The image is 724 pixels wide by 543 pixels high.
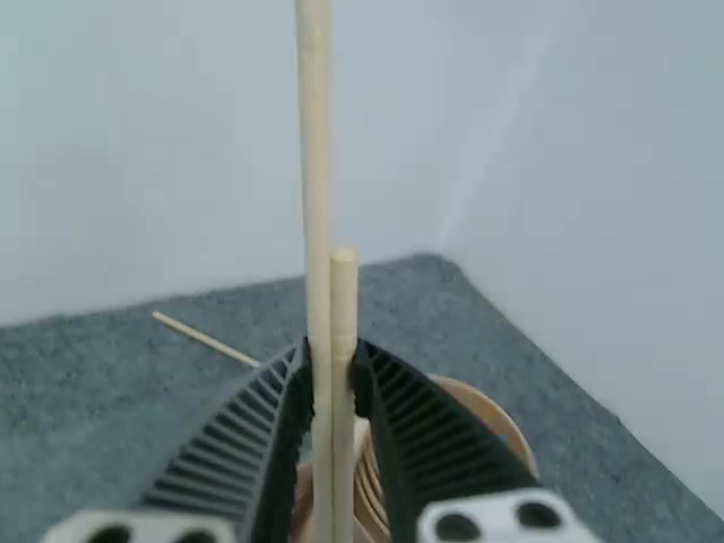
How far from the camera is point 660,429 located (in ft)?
1.79

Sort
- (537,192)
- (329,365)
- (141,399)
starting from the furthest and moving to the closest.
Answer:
(537,192), (141,399), (329,365)

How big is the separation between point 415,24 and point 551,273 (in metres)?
0.32

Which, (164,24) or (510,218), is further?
(510,218)

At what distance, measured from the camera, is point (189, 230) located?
18.18 inches

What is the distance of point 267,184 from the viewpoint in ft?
1.62

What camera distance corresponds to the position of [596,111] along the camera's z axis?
1.769ft

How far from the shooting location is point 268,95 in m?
0.43

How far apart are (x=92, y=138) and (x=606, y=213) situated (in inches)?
19.53

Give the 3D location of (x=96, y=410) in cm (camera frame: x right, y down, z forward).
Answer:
(-15.0, 8.3, 30.2)

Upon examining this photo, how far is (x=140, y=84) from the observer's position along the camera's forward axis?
369 mm

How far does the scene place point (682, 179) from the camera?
492mm

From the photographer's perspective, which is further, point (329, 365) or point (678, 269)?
point (678, 269)

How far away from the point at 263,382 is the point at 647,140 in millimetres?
528

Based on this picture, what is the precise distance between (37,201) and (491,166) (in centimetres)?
48.9

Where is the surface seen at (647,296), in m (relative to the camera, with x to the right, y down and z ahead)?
(0.307, 0.030, 0.534)

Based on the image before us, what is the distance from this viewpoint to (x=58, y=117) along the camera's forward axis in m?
0.36
